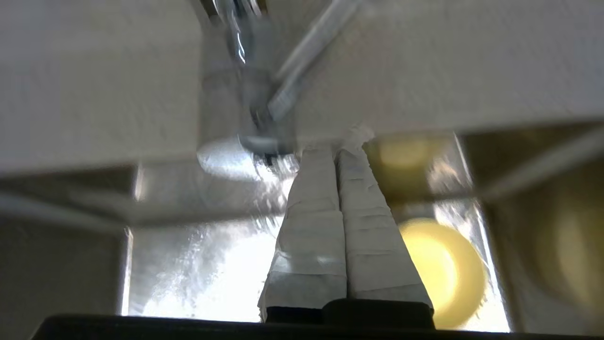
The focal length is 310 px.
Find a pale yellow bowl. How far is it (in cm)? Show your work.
Pixel: (445, 258)
Edge pixels: (430, 219), (468, 318)
Apparent span = sqrt((468 - 430)^2 + (318 - 219)^2) = 106 px
Actual span: about 11.7 cm
Distance from the camera = focal length * actual span / apparent span = 310 * 11.7 / 106 = 34.2 cm
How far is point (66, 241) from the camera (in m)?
0.323
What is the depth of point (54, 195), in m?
0.275
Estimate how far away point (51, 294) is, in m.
0.306
